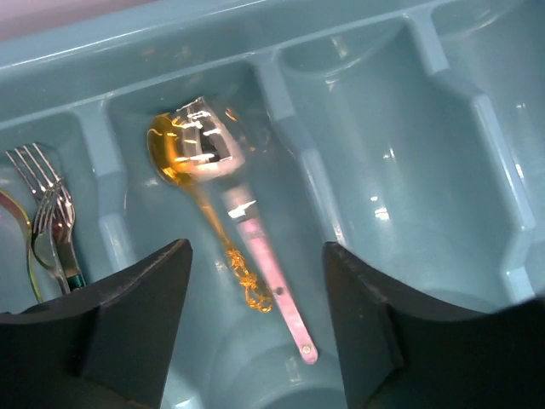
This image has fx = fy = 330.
how far away is the gold spoon @ 174,158 from the camera in this shot
Answer in centimetres. Leave out the unit.
23.8
Which is nearer to us in this shot, the pink-handled spoon @ 255,247 or point 341,290?
point 341,290
Point 227,294 nearer to the lens than point 107,352? Answer yes or no.
no
Which one's nearer, point 257,48 or point 358,77?
point 257,48
Tell me the distance from the viewpoint to point 32,201. Answer in centimetres. Leave out the unit.
23.3
What's the depth of point 462,219 in this frame? Answer in centimetres. Leave out the unit.
24.8
